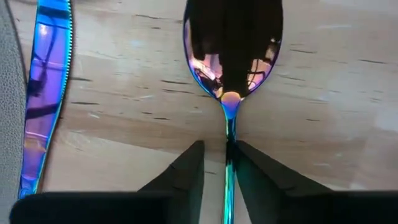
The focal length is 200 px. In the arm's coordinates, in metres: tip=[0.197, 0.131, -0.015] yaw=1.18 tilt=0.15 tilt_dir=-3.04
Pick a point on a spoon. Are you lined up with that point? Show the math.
Spoon: pixel (231, 59)
Where the gripper would land: (220, 147)
Offset right in the image ~ 0.004 m
Offset up in the image ~ 0.045 m
Image right, in the arm's axes = (cos(yaw), sin(yaw)) = (cos(1.18), sin(1.18)) = (0.381, 0.925)
Image up, in the arm's axes = (-sin(yaw), cos(yaw)) = (-0.925, 0.381)
Move = offset right * image right + offset up * image up = 0.004 * (0.381, 0.925) + 0.045 * (-0.925, 0.381) = (-0.040, 0.021) m
New position = tip + move = (0.197, 0.131) + (-0.040, 0.021) = (0.157, 0.152) m
Length of the move = sqrt((-0.040)**2 + 0.021**2) = 0.045 m
Lined up (within 0.02 m)? 0.045 >= 0.02, so no
